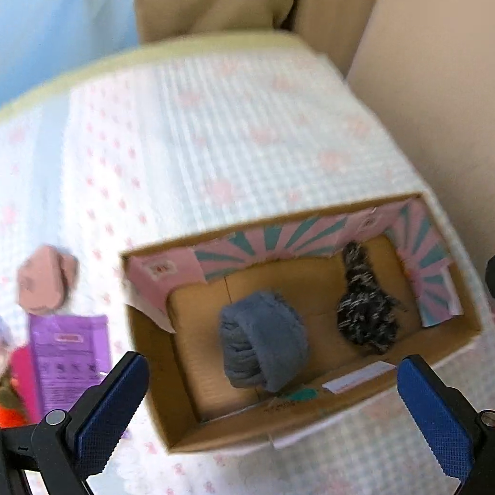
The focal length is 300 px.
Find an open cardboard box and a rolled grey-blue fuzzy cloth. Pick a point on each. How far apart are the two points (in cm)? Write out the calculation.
Open cardboard box: at (329, 322), depth ≈ 32.5 cm
Rolled grey-blue fuzzy cloth: at (263, 345), depth ≈ 25.1 cm
Offset across the image ≈ 7.2 cm
Depth offset = 32.5 - 25.1 = 7.4 cm
Total distance = √(offset across the image² + depth offset²) = √(7.2² + 7.4²) = 10.3 cm
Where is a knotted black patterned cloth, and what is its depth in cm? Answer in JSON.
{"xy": [365, 307], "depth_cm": 29.4}
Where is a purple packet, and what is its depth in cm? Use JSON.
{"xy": [66, 357], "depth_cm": 25.9}
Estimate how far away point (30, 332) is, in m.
0.24
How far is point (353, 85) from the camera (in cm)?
64.1
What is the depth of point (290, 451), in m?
0.28
